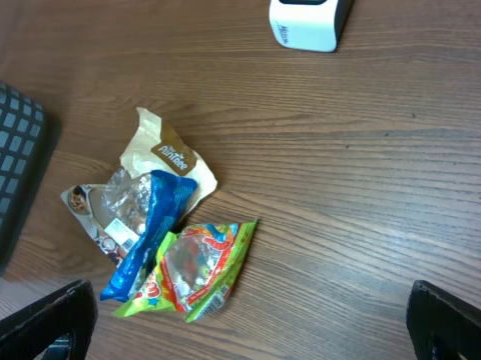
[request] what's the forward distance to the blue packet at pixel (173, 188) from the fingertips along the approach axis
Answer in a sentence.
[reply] The approach-axis offset between the TCP and the blue packet at pixel (173, 188) is 33.0 cm.
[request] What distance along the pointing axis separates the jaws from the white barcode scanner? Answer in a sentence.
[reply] Looking down the gripper's axis, the fingertips are behind the white barcode scanner by 36.8 cm.
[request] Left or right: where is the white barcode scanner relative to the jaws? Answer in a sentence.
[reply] Compared with the jaws, the white barcode scanner is off to the right.
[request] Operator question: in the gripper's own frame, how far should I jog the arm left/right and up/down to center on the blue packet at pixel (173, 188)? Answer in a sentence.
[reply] The in-plane displacement from the gripper axis to the blue packet at pixel (173, 188) amounts to 10.7 cm to the left and 12.8 cm down.
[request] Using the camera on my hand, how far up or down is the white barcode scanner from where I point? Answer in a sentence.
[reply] In the eye-in-hand camera, the up/down gap between the gripper's aim and the white barcode scanner is 8.3 cm up.
